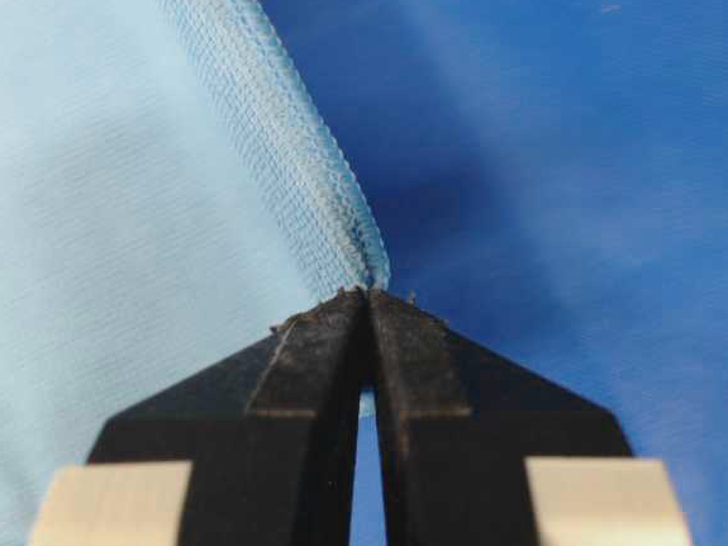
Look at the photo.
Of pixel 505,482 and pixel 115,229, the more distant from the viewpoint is pixel 115,229.
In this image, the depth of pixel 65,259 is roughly 19.7 centimeters.
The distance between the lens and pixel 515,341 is 21.0 centimeters.
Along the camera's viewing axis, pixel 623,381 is 20.8 centimeters out.
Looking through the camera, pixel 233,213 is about 19.7 centimeters away.
